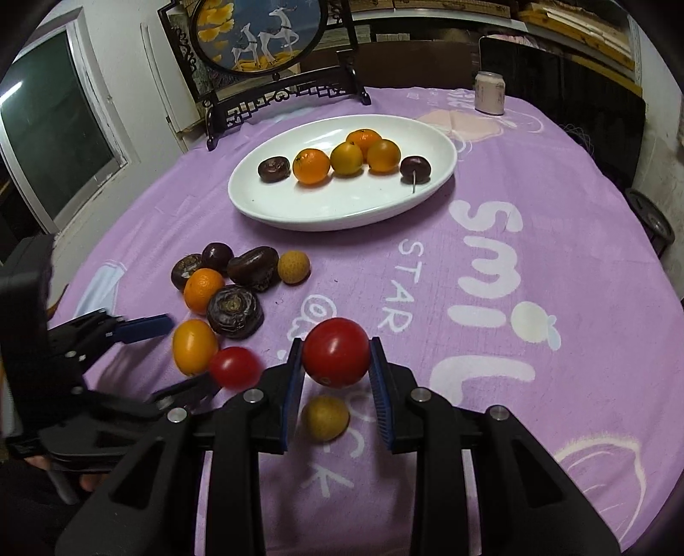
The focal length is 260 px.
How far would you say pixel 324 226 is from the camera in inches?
7.83

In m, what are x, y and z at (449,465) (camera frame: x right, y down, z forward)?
(0.026, 0.044, 0.047)

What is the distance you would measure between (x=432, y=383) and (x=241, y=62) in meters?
0.67

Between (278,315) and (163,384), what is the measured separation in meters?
0.11

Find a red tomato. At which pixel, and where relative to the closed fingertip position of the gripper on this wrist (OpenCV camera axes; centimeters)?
(234, 366), offset (-6.1, 1.4, 0.9)

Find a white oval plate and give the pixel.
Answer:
(342, 210)

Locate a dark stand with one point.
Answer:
(260, 38)

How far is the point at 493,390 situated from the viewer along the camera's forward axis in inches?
4.82

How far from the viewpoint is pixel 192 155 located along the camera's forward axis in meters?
0.51

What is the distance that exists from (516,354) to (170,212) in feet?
1.45

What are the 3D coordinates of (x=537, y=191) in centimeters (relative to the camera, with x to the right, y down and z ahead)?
(21.8, -9.6, 21.6)

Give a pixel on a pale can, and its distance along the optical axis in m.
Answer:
(490, 92), 0.350 m

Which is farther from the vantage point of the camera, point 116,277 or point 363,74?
point 363,74

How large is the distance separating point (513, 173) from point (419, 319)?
0.757 feet

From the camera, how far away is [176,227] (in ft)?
0.95

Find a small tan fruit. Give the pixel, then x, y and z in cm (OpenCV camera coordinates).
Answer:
[324,417], at (-0.7, 6.9, 11.8)

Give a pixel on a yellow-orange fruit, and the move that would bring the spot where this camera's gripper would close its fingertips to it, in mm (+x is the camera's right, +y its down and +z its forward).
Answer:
(193, 345), offset (-97, 8, 22)

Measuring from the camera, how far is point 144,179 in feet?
3.43

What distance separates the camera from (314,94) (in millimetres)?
522

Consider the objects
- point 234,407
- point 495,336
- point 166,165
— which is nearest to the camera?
point 234,407

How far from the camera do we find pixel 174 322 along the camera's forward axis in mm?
197

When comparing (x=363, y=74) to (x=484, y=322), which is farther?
(x=363, y=74)

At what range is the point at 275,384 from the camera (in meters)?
0.09
